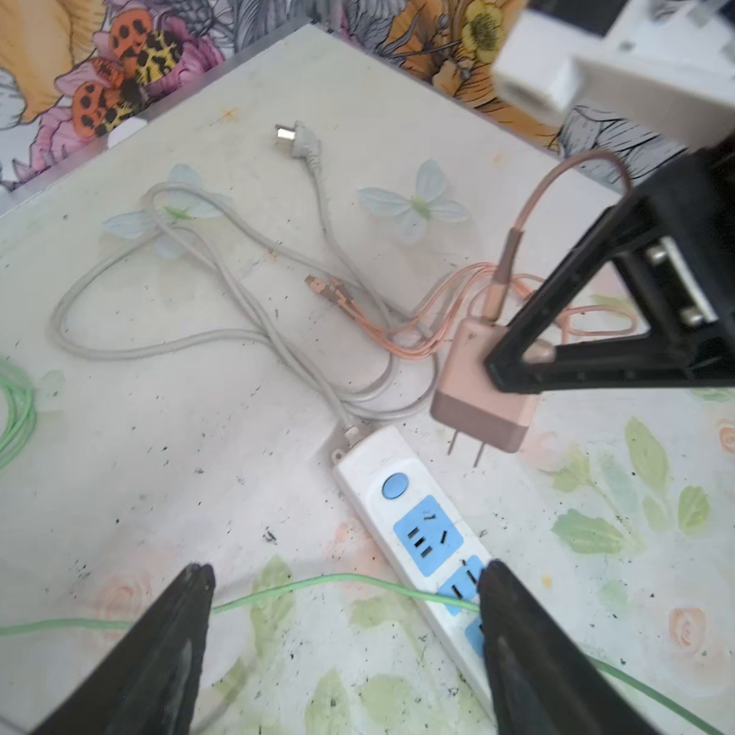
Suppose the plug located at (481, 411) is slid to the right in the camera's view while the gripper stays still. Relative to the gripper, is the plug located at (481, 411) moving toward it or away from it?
Away from it
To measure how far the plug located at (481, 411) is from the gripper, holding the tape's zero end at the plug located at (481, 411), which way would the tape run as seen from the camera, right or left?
Left
